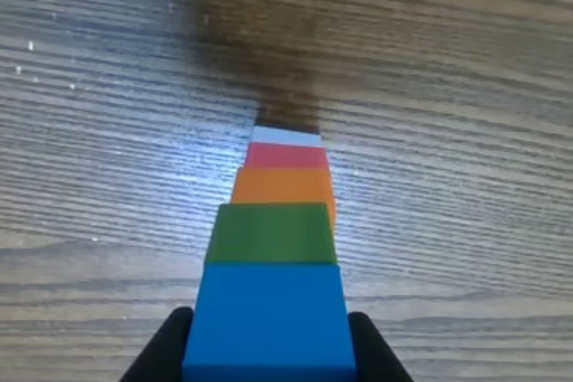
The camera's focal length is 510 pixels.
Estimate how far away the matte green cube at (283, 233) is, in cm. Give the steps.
Physical span ≈ 2.4 cm
Endpoints: (213, 233), (331, 233)
Span in pixels = 331 − 213 = 118 px
Depth = focal length × physical span / span in pixels = 510 × 2.4 / 118 = 10.4 cm
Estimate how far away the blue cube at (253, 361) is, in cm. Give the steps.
Physical span ≈ 2.5 cm
Endpoints: (184, 361), (354, 361)
Span in pixels = 354 − 184 = 170 px
Depth = focal length × physical span / span in pixels = 510 × 2.5 / 170 = 7.5 cm
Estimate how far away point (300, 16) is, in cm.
18.1
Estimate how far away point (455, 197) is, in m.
0.205
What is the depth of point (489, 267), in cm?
21.7
